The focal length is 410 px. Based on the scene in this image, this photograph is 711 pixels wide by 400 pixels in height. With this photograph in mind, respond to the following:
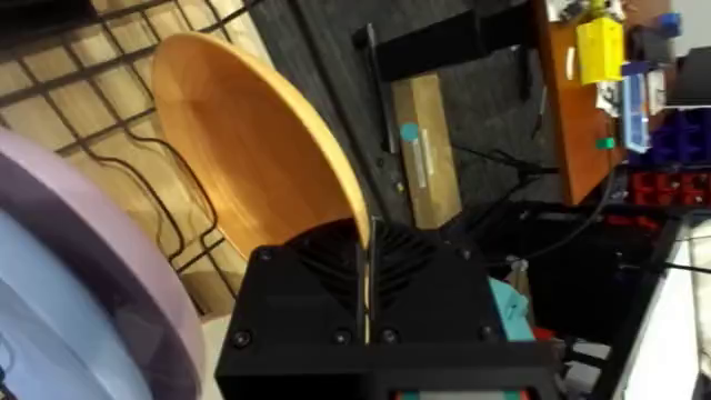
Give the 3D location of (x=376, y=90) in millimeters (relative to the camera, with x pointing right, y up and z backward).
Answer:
(64, 420, -1645)

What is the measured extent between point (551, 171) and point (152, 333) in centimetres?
199.9

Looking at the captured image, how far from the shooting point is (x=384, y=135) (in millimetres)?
1699

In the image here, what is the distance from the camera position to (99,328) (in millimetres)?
140

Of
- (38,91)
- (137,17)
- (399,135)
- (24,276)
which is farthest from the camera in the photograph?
(399,135)

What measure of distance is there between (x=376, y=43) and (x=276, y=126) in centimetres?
149.2

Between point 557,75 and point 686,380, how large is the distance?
162.7 cm

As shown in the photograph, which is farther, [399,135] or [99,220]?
[399,135]

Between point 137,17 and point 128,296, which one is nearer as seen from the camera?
point 128,296

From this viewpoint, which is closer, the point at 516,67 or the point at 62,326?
the point at 62,326

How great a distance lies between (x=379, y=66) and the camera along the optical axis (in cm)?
158.5

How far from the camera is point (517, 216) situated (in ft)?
7.681

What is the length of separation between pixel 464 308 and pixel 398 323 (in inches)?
0.89

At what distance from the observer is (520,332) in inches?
73.18

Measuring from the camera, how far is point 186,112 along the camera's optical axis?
226mm

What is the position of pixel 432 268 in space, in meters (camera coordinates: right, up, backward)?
(0.027, -0.028, -0.153)

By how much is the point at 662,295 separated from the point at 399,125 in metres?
1.179

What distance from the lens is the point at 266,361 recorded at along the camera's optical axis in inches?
4.52

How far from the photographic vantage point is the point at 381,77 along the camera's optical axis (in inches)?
62.97

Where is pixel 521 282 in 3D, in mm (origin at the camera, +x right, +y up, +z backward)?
(846, -466, -2134)

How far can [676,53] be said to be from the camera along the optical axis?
7.002 feet

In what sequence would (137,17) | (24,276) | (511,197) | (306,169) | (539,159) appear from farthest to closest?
(539,159), (511,197), (137,17), (306,169), (24,276)

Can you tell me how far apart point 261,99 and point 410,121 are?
155.2 cm
